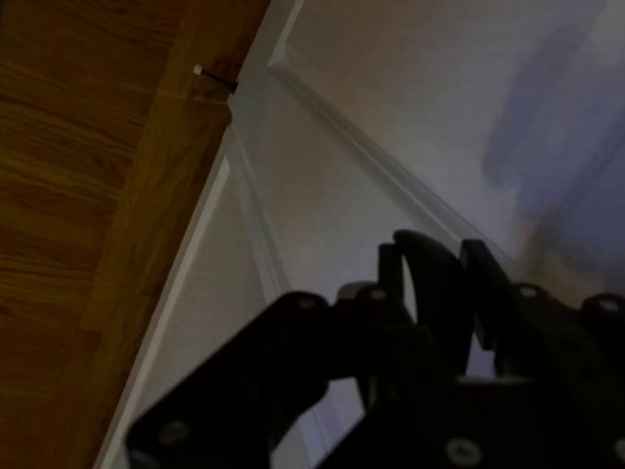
### Give an estimate of the distance between the thin doorstop located at column 213, row 77 and the point at column 107, row 133. [mm] No need to be exact. Digits only. It may not be in the frame, in which case answer skip.
226

